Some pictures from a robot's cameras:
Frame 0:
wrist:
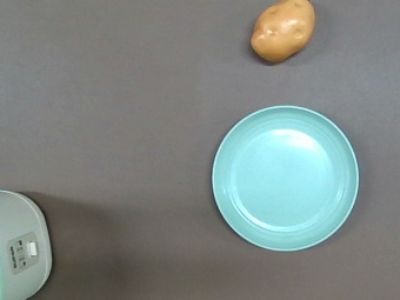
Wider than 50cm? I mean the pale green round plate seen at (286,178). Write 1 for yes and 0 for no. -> 0
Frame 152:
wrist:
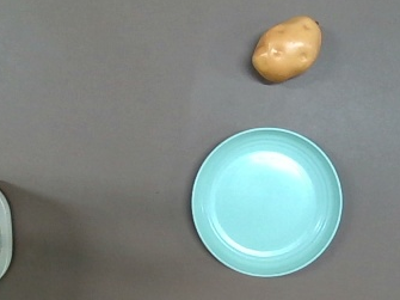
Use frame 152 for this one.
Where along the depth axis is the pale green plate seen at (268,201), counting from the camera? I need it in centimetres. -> 62cm from the camera.
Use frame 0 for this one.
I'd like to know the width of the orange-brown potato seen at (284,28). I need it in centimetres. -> Probably around 7cm.
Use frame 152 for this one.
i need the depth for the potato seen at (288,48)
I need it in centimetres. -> It's roughly 56cm from the lens.
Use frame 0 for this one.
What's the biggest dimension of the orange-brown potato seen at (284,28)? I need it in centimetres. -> Approximately 9cm.
